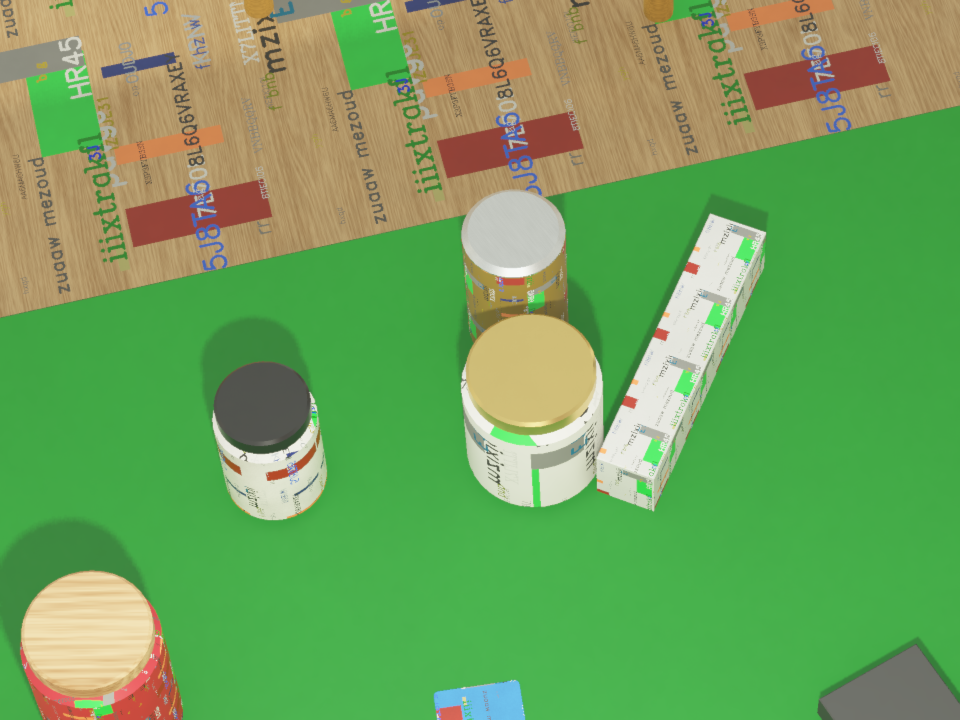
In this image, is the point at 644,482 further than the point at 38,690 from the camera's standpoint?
Yes

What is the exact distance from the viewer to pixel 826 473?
2145 mm

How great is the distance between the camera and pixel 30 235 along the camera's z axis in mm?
3047

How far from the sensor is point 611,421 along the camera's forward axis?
2171 mm

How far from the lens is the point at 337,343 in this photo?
2209 mm

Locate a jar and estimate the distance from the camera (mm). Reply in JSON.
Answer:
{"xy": [98, 652], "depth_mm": 1956}

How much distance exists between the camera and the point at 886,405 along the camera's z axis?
2.169 m

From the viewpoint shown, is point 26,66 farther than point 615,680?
Yes

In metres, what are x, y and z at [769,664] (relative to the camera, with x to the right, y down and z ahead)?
(0.181, 0.191, 2.079)

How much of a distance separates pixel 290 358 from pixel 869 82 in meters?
1.047

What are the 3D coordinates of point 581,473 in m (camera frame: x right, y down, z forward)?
(0.065, 0.072, 2.120)

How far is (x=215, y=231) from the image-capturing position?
3041mm

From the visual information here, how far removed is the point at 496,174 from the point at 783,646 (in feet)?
3.447

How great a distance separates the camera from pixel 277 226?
9.976 feet

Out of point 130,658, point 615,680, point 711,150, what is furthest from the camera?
point 711,150

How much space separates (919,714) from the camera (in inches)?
80.08

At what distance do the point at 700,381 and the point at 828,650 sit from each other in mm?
193

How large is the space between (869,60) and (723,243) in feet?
3.177
